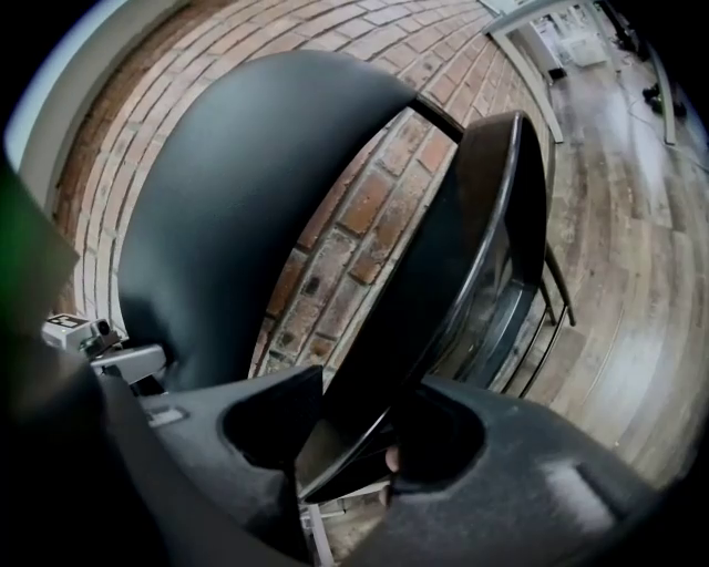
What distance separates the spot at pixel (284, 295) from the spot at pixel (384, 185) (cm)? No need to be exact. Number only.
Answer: 24
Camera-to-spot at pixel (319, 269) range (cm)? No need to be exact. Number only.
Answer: 26
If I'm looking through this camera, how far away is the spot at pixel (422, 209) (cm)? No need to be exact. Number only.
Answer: 29
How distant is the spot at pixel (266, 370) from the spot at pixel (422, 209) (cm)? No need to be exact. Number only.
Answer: 42
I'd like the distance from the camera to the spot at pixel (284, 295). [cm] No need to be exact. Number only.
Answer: 25
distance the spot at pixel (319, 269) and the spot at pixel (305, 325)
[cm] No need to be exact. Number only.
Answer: 10
